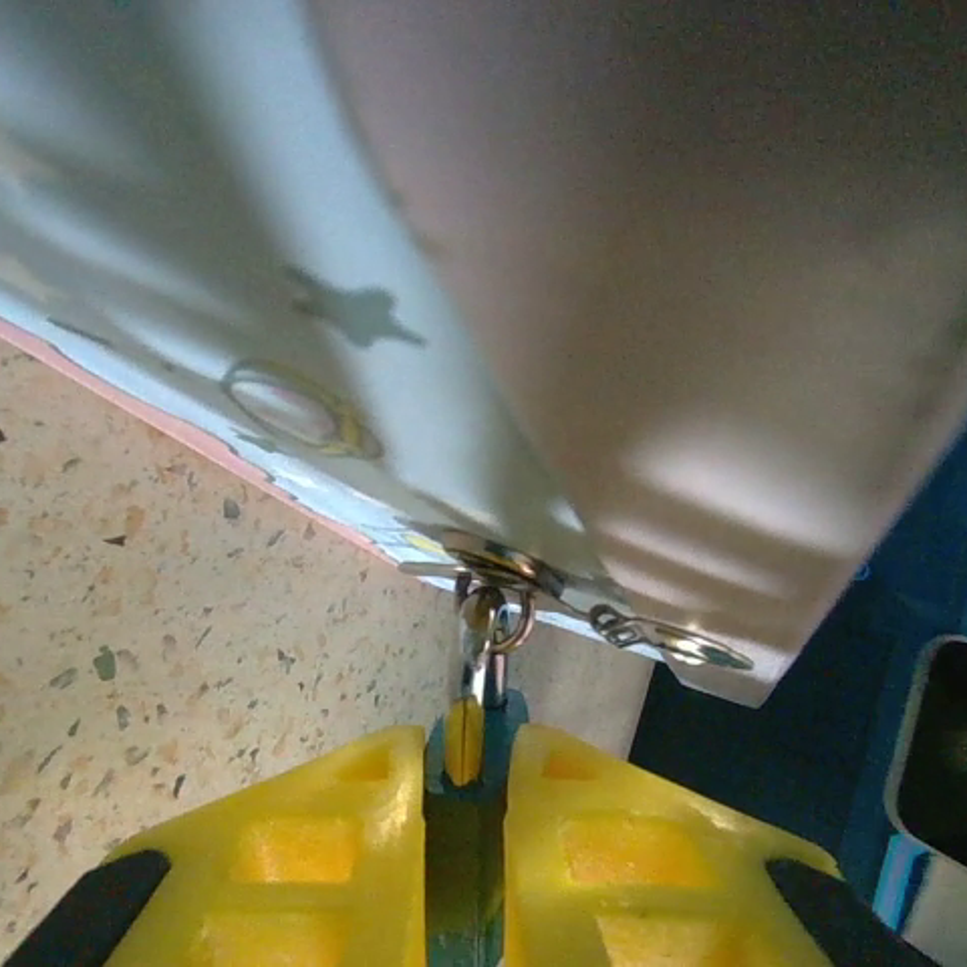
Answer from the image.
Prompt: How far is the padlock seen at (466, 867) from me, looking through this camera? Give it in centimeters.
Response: It's about 8.3 centimetres away.

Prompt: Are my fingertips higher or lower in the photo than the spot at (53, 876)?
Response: The fingertips are higher in the photo.

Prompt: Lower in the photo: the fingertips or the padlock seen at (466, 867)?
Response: In the photo, the padlock seen at (466, 867) appears lower than the fingertips.

